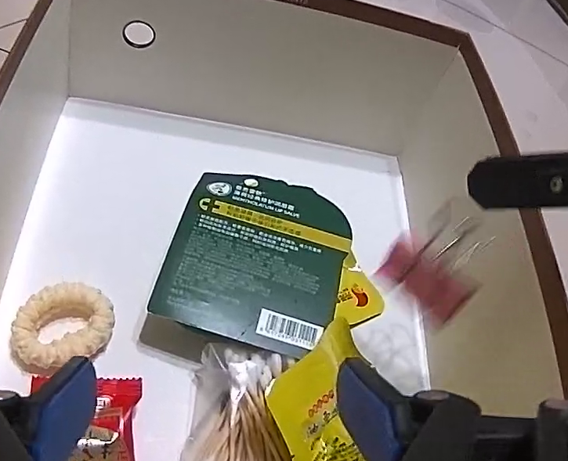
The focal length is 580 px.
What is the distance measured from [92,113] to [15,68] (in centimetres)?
13.5

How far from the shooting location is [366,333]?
32.8 centimetres

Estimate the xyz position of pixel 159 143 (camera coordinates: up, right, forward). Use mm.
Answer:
(56, -79, 367)

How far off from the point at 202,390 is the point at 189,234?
0.262 ft

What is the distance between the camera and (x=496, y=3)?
2.212 feet

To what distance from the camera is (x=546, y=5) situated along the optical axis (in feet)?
2.42

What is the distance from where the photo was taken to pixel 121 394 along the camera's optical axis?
0.821 ft

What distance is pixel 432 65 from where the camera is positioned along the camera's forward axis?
13.84 inches

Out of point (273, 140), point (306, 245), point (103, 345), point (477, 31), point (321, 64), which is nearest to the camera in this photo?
point (103, 345)

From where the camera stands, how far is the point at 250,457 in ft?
0.82

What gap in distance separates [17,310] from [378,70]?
0.25 m

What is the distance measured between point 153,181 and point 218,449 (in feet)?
0.55

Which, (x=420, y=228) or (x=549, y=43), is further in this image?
(x=549, y=43)

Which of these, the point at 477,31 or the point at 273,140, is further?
the point at 477,31

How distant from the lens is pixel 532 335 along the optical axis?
9.36 inches

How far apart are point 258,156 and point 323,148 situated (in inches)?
2.00

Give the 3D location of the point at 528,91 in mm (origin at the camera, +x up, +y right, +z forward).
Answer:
(143, 257, 561)

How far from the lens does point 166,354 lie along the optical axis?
0.29m

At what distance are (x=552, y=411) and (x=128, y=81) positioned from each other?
333 millimetres

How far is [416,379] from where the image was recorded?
319 mm

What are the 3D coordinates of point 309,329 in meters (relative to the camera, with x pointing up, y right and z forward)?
(-0.046, 0.012, 0.274)

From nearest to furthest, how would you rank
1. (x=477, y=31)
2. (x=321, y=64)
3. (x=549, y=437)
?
(x=549, y=437)
(x=321, y=64)
(x=477, y=31)

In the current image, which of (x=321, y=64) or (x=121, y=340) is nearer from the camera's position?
(x=121, y=340)
